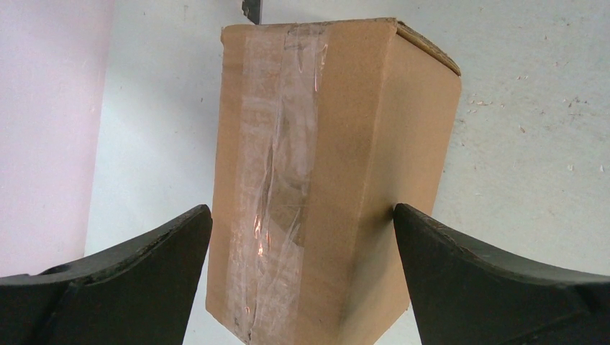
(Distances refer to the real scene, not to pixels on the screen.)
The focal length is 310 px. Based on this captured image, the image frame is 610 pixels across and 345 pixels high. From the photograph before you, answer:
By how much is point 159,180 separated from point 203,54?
0.620ft

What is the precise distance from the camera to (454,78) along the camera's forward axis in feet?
0.641

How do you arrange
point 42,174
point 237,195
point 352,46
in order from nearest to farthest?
point 352,46
point 237,195
point 42,174

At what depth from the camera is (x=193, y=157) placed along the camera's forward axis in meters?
0.384

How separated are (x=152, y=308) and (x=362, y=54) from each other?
0.109 metres

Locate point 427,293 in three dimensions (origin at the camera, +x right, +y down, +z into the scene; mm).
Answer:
(43, 43, 109)

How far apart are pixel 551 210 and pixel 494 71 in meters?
0.093

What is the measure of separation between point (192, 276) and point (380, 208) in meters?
0.082

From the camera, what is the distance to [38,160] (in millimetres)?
485

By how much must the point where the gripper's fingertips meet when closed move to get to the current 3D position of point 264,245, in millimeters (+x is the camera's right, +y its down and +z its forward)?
(-19, 18, 3)

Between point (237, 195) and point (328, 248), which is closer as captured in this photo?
point (328, 248)

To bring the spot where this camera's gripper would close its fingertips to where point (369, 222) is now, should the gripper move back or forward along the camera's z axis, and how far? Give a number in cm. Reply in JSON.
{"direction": "back", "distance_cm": 2.1}

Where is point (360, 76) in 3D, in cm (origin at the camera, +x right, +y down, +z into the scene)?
(2.0, -3.6, 11.4)

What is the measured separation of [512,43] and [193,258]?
0.218 metres

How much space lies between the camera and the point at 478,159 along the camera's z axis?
20.7 centimetres

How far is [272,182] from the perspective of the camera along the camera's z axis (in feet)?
0.481

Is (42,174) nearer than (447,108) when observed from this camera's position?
No

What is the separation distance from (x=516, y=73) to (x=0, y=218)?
699mm

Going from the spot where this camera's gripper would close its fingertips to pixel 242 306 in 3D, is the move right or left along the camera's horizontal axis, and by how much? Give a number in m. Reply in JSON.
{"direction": "left", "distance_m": 0.033}

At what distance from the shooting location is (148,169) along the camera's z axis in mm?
446

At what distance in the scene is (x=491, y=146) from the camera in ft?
0.662

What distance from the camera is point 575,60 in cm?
17.4

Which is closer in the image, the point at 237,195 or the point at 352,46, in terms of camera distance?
the point at 352,46

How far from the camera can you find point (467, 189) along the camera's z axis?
0.213 meters

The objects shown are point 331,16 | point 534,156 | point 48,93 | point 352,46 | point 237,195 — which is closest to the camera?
point 352,46

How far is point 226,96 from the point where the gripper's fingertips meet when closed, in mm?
70

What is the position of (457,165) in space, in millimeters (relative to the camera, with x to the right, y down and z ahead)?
(105, -5, 215)
